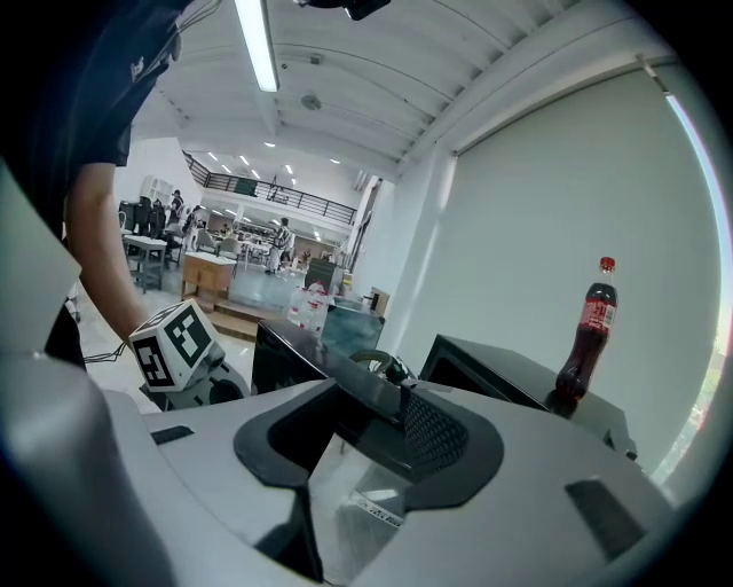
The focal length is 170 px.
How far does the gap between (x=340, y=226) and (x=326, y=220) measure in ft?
1.73

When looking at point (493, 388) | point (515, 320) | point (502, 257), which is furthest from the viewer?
point (502, 257)

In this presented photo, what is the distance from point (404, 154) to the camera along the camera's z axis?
1.95 meters

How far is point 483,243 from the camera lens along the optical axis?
2.940 feet

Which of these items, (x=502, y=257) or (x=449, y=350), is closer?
(x=449, y=350)

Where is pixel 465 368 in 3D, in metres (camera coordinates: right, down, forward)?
(0.160, 0.118, 0.253)

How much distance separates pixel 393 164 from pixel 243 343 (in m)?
3.03

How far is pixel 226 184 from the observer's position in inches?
162.43

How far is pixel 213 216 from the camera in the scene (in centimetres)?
408.5

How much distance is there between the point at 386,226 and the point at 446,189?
1.01 meters

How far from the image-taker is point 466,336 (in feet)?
2.88

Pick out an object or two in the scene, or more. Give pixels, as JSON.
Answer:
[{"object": "strip light", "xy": [254, 45]}]

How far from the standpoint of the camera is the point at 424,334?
1252 mm

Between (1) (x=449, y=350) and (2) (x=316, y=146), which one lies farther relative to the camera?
(2) (x=316, y=146)

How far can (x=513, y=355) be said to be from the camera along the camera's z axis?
1.166ft

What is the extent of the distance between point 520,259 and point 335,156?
2.62 meters

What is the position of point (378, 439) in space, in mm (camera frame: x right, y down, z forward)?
(7, 92, 94)

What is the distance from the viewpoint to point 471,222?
102.0 cm
